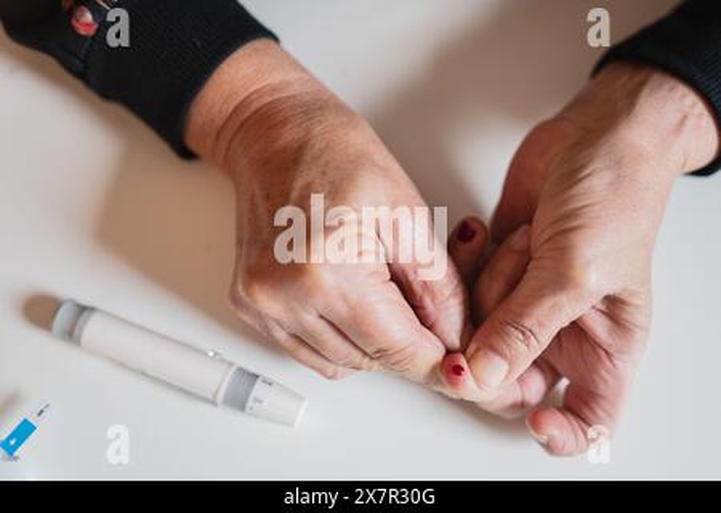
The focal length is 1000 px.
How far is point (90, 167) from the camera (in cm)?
41.5
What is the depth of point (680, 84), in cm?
39.1
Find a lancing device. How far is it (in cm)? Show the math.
Location: (177, 364)
Edges: (55, 316), (302, 416)
Span in the image = √((302 − 55)² + (416 − 316)²) = 266 px
True span ≈ 10.2 cm
Depth = focal length × true span ÷ span in the image = 1000 × 10.2 ÷ 266 = 38.3 cm
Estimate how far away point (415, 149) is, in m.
0.420
